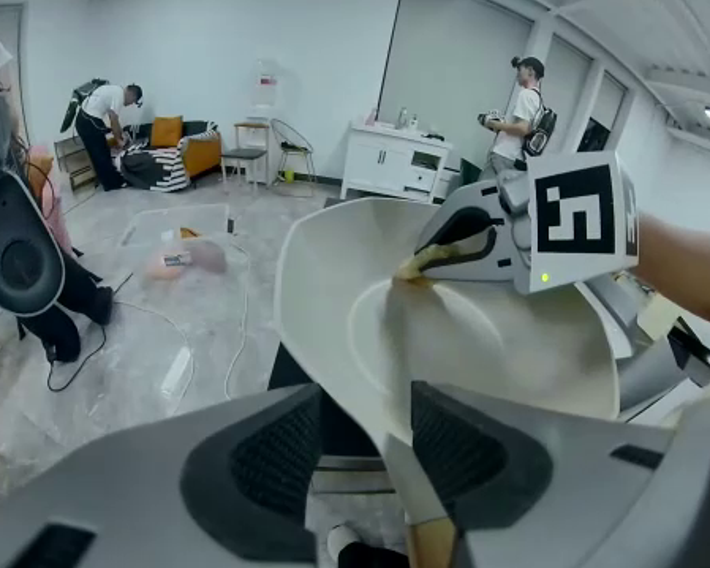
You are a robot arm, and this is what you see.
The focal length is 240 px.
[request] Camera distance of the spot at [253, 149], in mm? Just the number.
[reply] 2171
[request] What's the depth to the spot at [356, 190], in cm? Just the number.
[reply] 251.0
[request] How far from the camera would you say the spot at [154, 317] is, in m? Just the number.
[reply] 1.061
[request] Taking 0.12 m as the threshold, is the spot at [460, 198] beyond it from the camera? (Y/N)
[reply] Y.
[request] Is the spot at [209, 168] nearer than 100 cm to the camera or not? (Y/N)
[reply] N.
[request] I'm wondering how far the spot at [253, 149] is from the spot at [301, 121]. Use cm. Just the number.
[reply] 64.7
